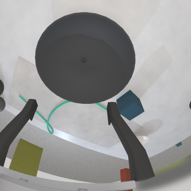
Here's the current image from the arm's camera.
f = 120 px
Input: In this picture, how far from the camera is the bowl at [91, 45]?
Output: Maybe 217 mm.
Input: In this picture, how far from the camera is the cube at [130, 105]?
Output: Maybe 262 mm.
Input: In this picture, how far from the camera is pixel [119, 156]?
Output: Maybe 586 mm.
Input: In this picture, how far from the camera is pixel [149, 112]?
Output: Maybe 349 mm.
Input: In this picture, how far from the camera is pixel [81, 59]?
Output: Maybe 236 mm.
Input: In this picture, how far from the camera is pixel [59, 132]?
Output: Maybe 422 mm.
